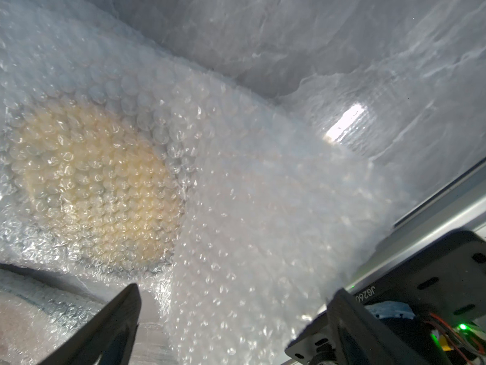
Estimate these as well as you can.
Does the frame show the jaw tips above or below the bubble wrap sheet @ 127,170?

In the frame, the jaw tips are below the bubble wrap sheet @ 127,170.

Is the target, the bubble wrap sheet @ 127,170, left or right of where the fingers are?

The bubble wrap sheet @ 127,170? left.

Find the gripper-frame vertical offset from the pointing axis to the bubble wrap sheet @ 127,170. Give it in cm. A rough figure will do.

Estimate: 3 cm up.

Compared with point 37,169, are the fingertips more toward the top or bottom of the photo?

The fingertips are closer to the bottom edge than point 37,169.

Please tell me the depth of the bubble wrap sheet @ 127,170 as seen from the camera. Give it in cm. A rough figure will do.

That's 14 cm.

